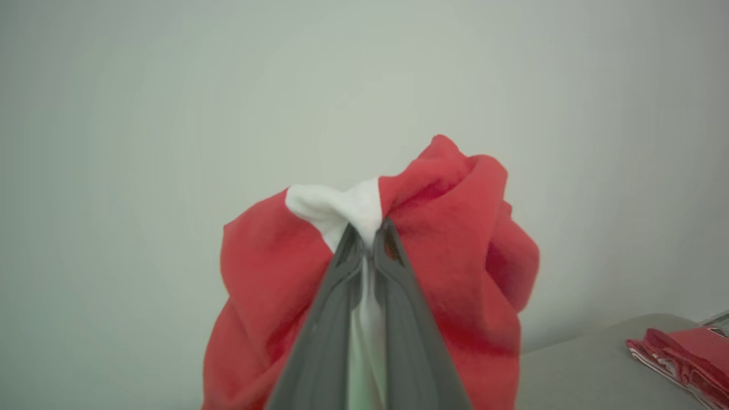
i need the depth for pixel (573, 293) I'd estimate 590 millimetres.
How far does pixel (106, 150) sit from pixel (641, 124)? Somewhere around 885 millimetres.
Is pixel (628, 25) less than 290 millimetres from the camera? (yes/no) No.
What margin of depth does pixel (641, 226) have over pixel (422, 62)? 213 millimetres farther.
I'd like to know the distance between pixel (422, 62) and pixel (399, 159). About 137 millimetres.
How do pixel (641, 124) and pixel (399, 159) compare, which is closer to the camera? Looks like pixel (399, 159).
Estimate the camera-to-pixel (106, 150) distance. It's 316 millimetres away.
